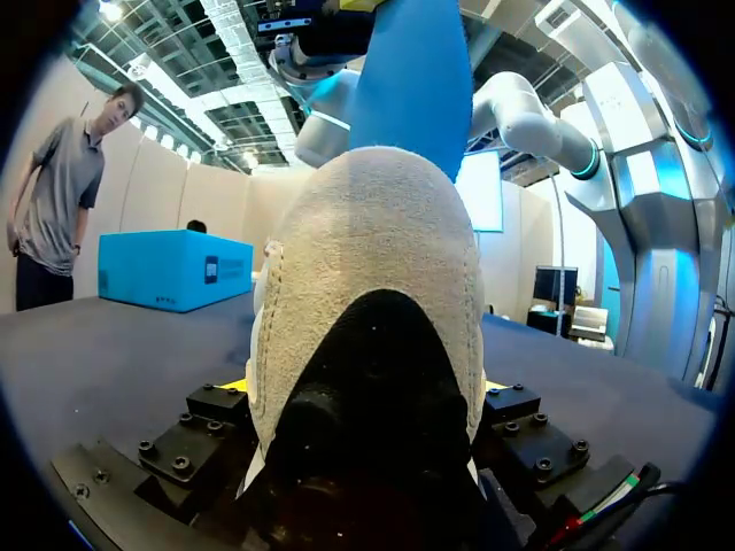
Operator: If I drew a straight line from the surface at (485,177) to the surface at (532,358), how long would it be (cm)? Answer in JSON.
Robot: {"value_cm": 172.2}
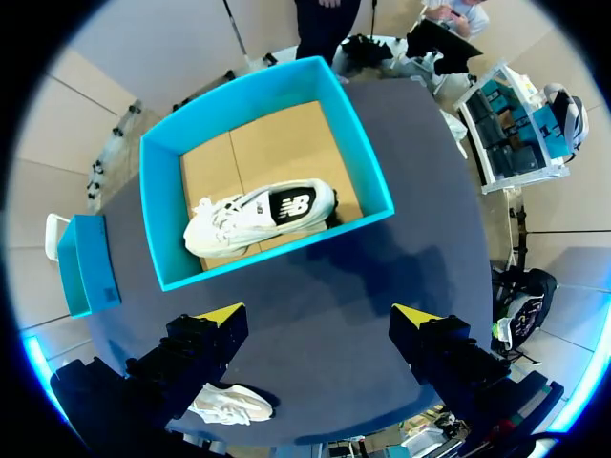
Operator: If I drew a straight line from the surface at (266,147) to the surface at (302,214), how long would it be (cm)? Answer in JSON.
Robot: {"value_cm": 17.3}
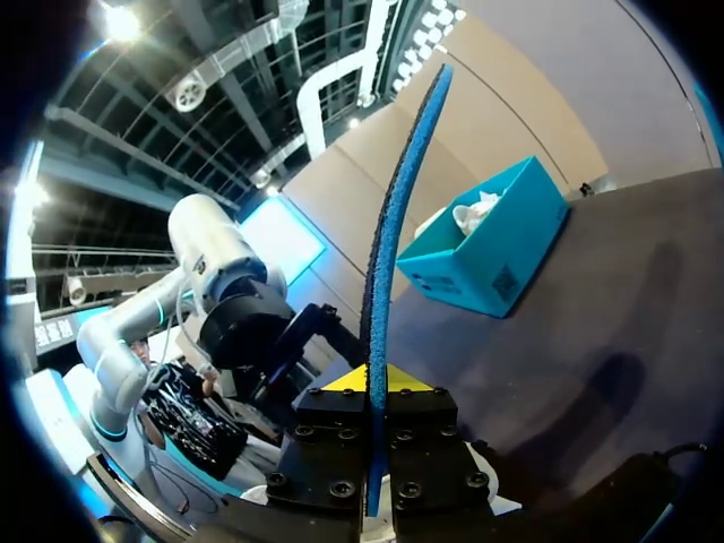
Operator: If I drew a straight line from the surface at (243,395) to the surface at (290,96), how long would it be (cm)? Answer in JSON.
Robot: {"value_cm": 511.9}
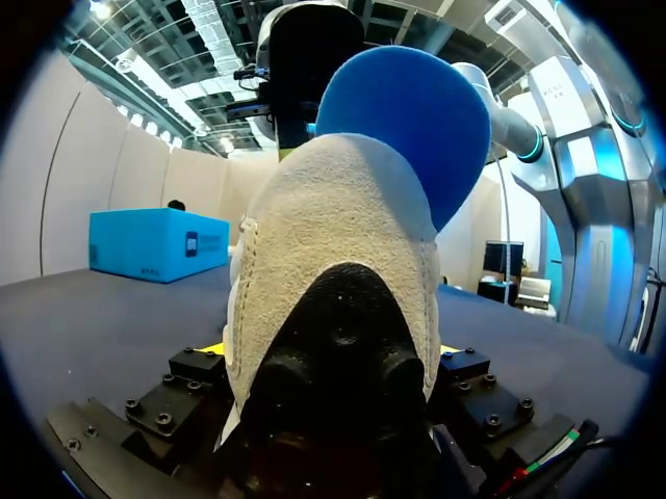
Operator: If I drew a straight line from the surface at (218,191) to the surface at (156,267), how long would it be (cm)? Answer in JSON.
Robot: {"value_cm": 252.8}
